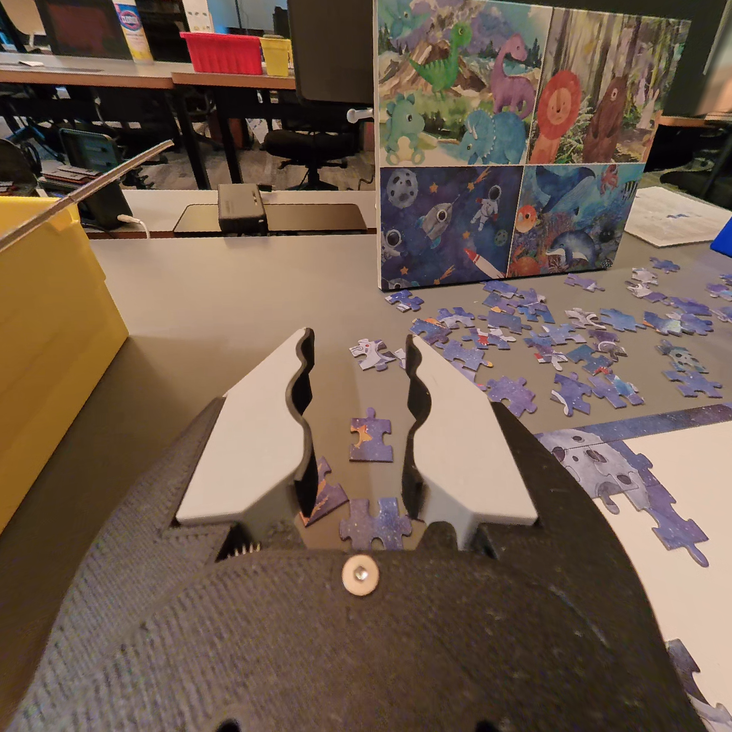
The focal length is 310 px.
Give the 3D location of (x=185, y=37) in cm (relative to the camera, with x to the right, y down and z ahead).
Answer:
(-66.0, -120.4, 112.6)

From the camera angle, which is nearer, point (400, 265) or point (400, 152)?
point (400, 152)

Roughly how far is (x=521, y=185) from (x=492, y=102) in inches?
3.10

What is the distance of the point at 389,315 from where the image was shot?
297mm

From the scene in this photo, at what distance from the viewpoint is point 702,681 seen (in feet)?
0.426

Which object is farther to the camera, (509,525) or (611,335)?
(611,335)

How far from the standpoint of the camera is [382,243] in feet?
0.983

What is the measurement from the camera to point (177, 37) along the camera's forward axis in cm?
221.1

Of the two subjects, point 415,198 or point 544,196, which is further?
point 544,196

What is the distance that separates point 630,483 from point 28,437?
13.67 inches

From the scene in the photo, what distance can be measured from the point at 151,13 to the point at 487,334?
3494 millimetres

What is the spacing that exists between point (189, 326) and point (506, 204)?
33.0 cm

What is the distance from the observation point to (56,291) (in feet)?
0.589

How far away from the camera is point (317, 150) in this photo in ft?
5.983

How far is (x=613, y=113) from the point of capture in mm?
302

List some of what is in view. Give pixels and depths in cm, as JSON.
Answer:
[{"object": "grey tabletop", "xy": [237, 301], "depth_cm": 30.1}, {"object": "yellow bin", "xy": [47, 336], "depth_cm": 17.5}, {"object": "upright puzzle box", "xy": [511, 138], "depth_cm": 28.9}, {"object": "white puzzle board", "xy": [693, 495], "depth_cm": 18.6}]

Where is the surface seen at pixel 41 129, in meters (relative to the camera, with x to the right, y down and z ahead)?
(-1.856, -1.350, 1.755)

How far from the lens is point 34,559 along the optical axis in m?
0.148
